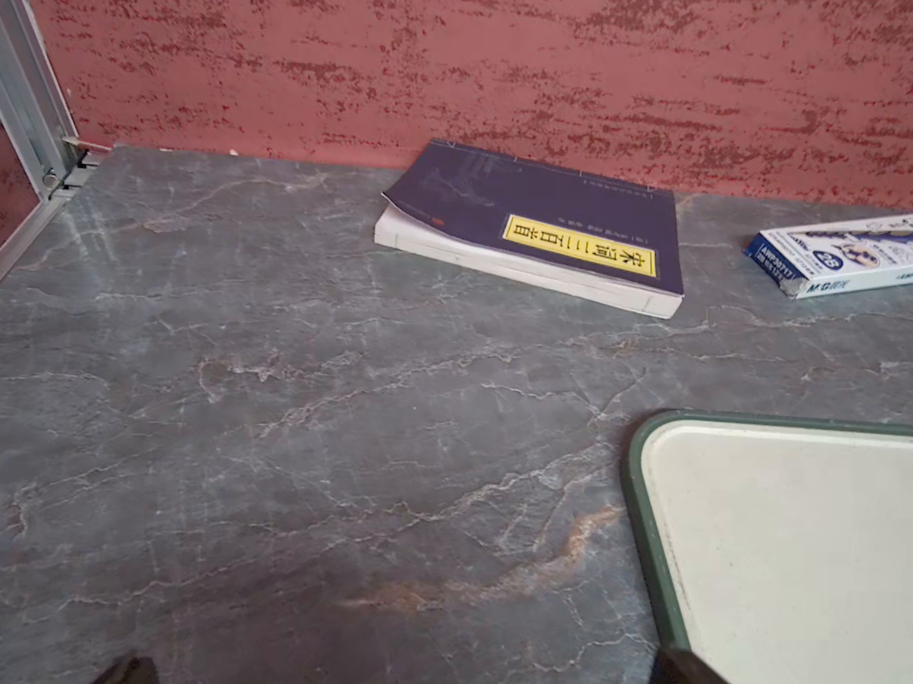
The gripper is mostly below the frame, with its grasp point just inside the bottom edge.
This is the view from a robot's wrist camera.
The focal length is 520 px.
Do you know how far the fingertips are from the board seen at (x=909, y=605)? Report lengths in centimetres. 22.1 centimetres, roughly.
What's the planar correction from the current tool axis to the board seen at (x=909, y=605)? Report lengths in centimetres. It's 19.4 centimetres right and 7.2 centimetres down in the gripper's frame.
